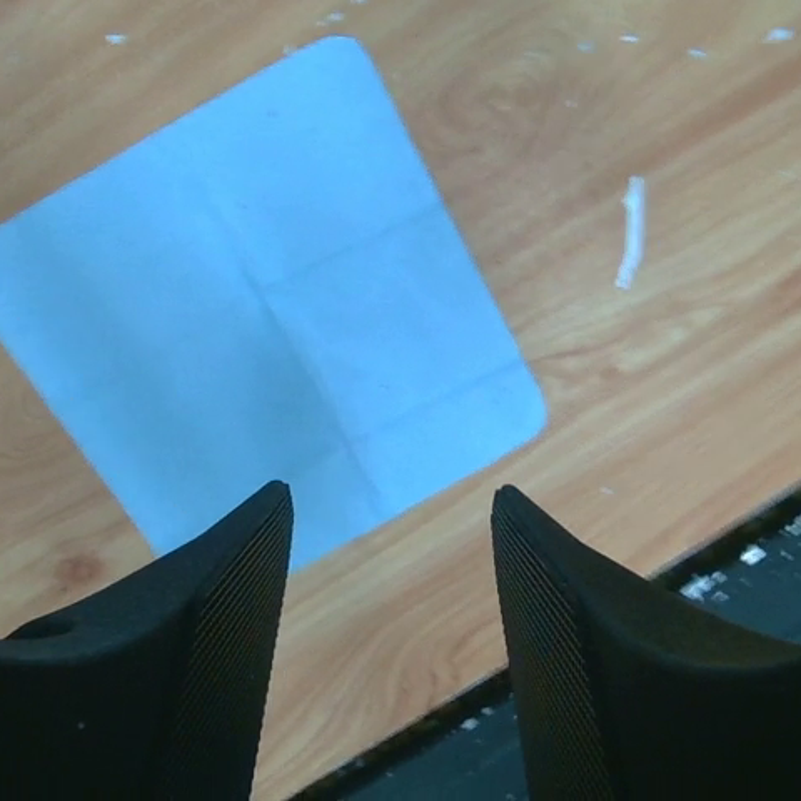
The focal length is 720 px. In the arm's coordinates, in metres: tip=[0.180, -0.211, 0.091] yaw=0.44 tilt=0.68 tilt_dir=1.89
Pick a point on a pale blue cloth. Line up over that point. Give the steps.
Pale blue cloth: pixel (232, 299)
Going straight down, the gripper lands at: (366, 412)
Gap right in the picture ≈ -0.042 m
Gap up in the picture ≈ 0.036 m
Picture right, in the arm's axes = (cos(yaw), sin(yaw)) = (cos(0.44), sin(0.44)) = (0.905, 0.426)
Picture up, in the arm's axes = (-sin(yaw), cos(yaw)) = (-0.426, 0.905)
Move = gap right × picture right + gap up × picture up = -0.042 × (0.905, 0.426) + 0.036 × (-0.426, 0.905) = (-0.053, 0.015) m
Goal = tip + move = (0.180, -0.211) + (-0.053, 0.015) = (0.127, -0.196) m
Distance to move = √((-0.053)² + 0.015²) = 0.055 m
Lined up already (within 0.02 m)? 0.055 ≥ 0.02, so no
